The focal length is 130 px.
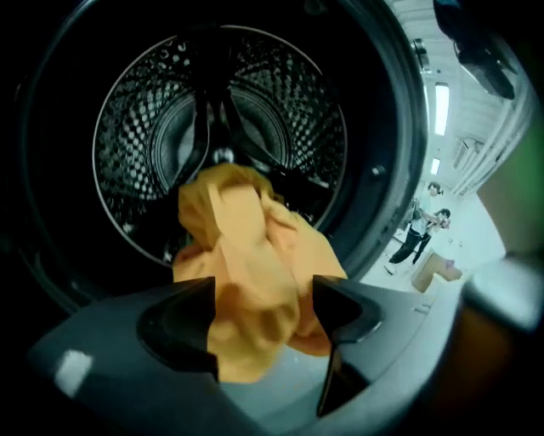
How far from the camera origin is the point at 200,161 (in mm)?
394

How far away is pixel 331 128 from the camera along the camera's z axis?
0.840ft

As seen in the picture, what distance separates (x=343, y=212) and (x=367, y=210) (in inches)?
1.58

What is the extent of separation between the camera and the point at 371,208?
0.14 metres

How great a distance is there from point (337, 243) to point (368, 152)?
134mm

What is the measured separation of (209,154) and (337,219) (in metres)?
0.45

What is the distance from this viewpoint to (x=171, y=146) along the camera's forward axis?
0.34 m

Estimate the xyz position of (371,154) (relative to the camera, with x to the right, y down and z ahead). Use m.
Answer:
(0.132, -0.080, 0.130)

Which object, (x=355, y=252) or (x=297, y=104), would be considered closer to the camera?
(x=355, y=252)

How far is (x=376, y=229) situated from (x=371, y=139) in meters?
0.12

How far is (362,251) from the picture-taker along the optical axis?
0.515 ft

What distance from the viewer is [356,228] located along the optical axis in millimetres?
157

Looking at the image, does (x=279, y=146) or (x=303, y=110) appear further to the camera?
(x=279, y=146)

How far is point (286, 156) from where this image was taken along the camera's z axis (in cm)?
48.8

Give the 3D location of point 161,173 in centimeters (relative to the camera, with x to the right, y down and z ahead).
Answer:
(-38.2, -15.4, 37.0)

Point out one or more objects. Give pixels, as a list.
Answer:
- orange garment (247, 265)

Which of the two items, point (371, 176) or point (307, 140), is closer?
point (371, 176)

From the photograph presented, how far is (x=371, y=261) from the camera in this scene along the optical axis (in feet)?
0.61
